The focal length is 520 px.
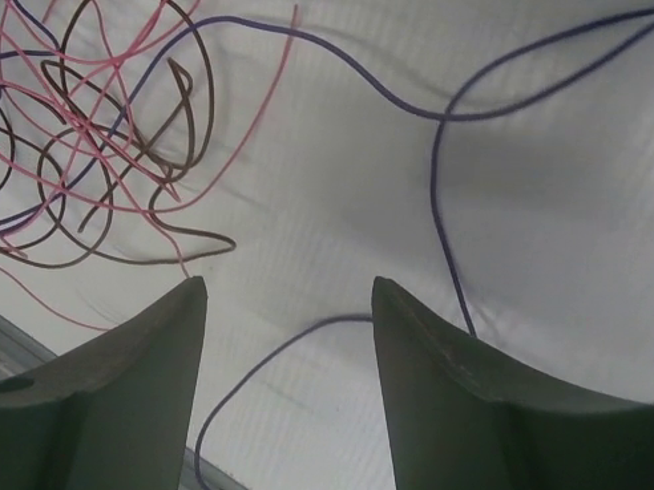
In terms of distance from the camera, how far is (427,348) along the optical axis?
0.314 feet

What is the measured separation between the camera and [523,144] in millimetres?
159

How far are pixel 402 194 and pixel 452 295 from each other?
39 millimetres

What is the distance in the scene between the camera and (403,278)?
18.6cm

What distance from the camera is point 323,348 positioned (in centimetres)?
20.9

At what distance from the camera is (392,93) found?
0.171 m

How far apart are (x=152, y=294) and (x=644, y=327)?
0.196 m

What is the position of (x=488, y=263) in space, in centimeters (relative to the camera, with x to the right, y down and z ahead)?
(5.3, 0.6, 17.3)

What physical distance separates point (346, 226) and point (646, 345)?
10.1 centimetres

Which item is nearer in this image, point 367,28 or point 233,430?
point 367,28

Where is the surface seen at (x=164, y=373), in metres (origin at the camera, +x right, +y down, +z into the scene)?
(-0.033, 0.026, 0.101)

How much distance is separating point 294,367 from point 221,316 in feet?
0.130

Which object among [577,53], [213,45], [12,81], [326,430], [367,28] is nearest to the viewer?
[577,53]

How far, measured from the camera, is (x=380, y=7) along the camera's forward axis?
0.541 ft

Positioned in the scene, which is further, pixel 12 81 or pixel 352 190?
pixel 12 81

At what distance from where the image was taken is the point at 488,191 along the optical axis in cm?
16.7

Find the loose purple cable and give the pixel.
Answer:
(435, 165)

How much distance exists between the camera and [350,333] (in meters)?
0.202
